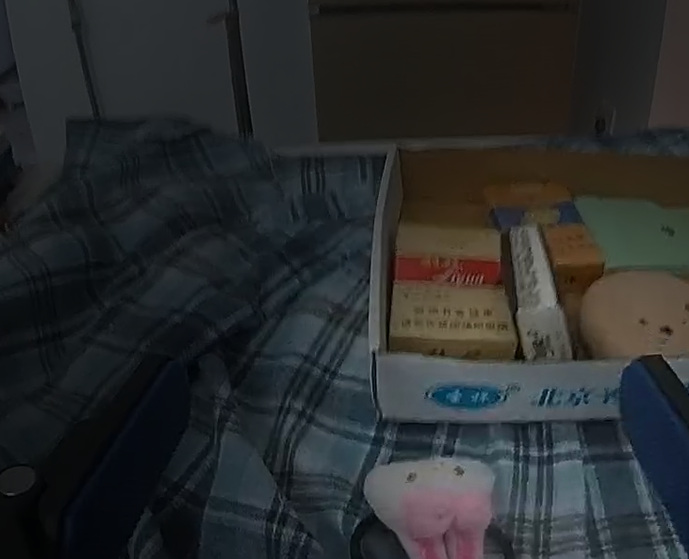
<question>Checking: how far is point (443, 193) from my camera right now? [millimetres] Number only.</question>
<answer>367</answer>
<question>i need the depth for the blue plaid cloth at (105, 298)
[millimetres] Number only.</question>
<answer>279</answer>
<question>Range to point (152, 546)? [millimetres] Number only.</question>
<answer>176</answer>
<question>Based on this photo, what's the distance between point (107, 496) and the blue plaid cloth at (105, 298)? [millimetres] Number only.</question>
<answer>221</answer>
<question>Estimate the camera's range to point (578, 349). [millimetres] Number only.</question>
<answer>255</answer>
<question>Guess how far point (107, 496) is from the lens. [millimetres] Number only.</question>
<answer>77</answer>
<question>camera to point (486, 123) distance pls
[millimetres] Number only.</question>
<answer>1110</answer>
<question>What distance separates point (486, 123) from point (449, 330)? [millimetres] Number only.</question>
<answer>958</answer>
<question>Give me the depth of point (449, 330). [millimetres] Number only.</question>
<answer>246</answer>
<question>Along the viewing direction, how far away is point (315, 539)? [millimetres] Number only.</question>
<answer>184</answer>
